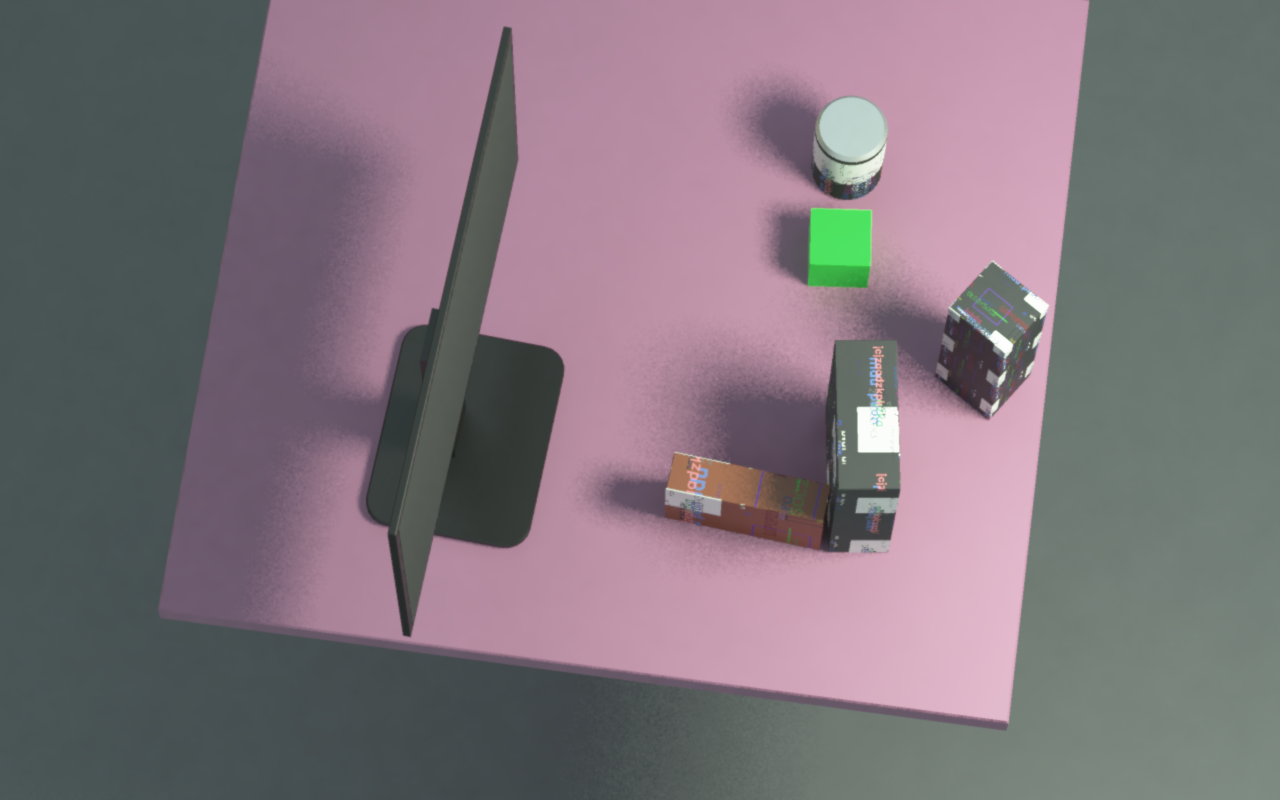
For this image, determine the depth of the spot at pixel <857, 267>. Answer in metres.
Answer: 4.45
camera to the box at <862, 445> distance pls
Answer in metres.
Answer: 4.24
distance camera the monitor at <466, 389>
Answer in metres.
Answer: 4.32
Range to the spot at pixel <408, 369>, in metres?
Answer: 4.46
